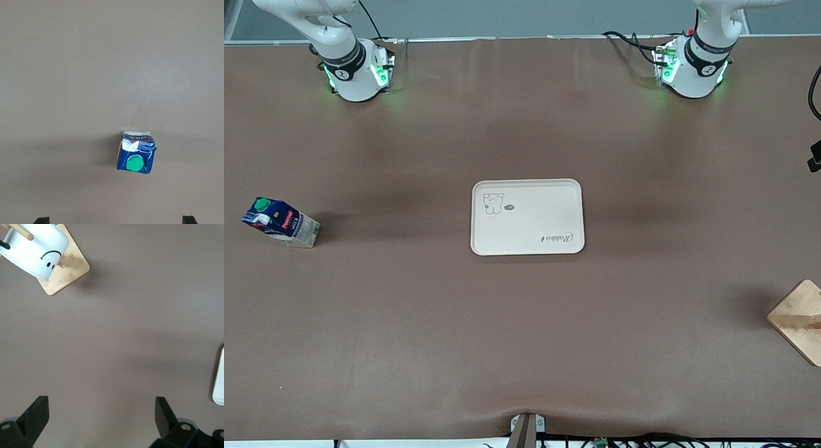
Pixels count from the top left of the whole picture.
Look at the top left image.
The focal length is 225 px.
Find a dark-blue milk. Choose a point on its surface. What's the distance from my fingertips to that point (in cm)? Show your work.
Where the fingertips would meet: pixel (116, 220), depth: about 16.4 cm
Dark-blue milk: pixel (136, 152), depth: about 43.4 cm
Ahead = object depth - fingertip depth = 43.4 - 16.4 = 27.0 cm
Right of the fingertips: about 2.1 cm
Down from the fingertips: about -3.3 cm
Total distance = sqrt(ahead^2 + right^2 + down^2) = sqrt(27.0^2 + 2.1^2 + (-3.3)^2) = 27.3 cm
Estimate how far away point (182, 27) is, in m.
0.591
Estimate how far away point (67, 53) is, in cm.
59.7
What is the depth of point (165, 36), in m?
0.594
